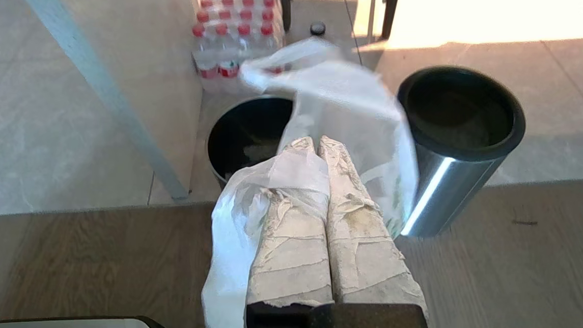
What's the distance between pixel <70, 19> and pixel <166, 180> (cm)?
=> 39.8 centimeters.
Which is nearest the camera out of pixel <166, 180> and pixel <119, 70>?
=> Pixel <119, 70>.
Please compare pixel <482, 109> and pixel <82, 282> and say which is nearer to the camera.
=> Pixel <482, 109>.
